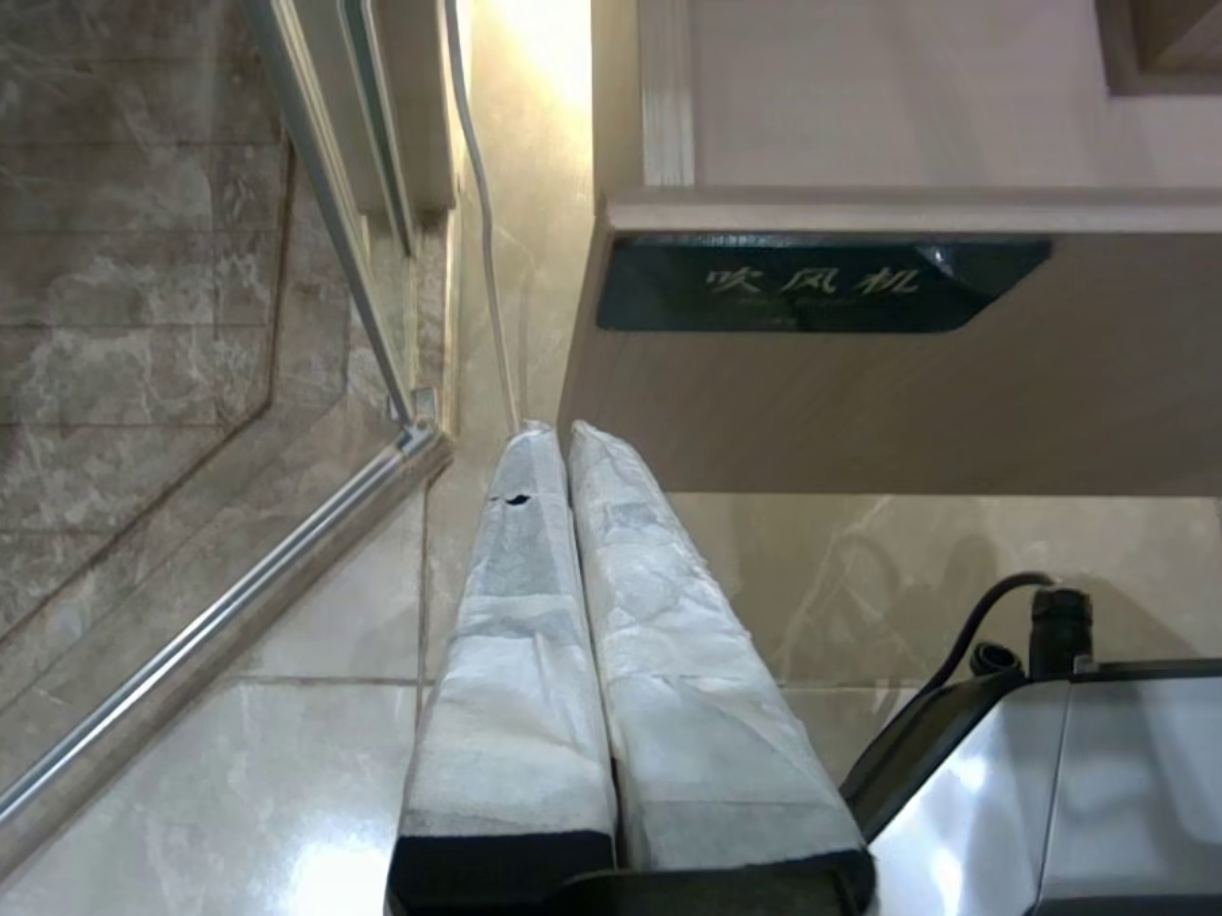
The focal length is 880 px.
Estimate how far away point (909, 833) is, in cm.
33.6
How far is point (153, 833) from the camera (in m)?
0.549
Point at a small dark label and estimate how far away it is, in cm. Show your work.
Position in the image: (824, 285)
Opposite edges: (606, 283), (1012, 286)
Apparent size = sqrt((1012 - 606)^2 + (286 - 283)^2) = 406 px
Physical size ≈ 9.7 cm
Distance from the camera = focal length * physical size / apparent size = 880 * 9.7 / 406 = 21.0 cm
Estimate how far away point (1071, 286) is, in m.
0.207
